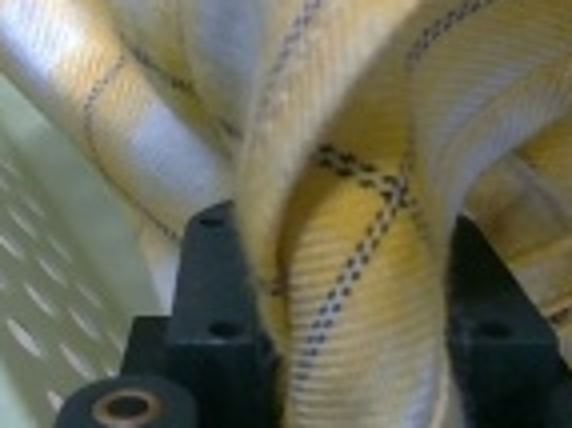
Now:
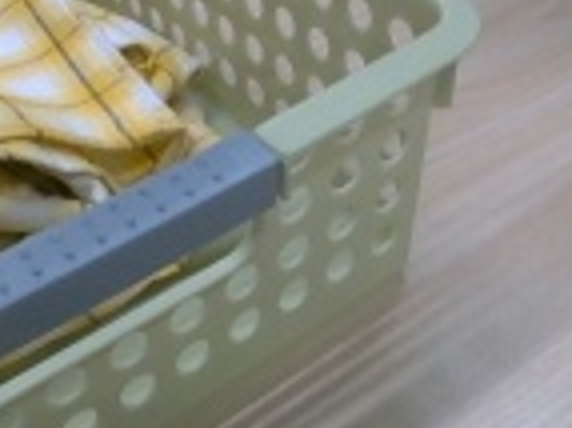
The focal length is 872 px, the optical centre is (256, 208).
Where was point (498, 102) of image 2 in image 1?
out of view
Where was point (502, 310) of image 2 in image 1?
out of view
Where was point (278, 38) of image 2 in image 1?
out of view
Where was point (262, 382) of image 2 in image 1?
out of view
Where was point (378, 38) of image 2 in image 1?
out of view
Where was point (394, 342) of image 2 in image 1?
out of view
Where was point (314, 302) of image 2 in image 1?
out of view
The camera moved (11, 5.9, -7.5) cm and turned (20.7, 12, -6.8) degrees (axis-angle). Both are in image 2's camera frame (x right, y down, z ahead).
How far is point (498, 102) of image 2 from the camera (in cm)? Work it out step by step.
Same point in image 1: out of view, so can't triangulate
Depth by eye ~ 30.4 cm
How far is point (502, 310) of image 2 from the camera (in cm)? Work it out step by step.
Same point in image 1: out of view, so can't triangulate
Depth by eye ~ 23.5 cm
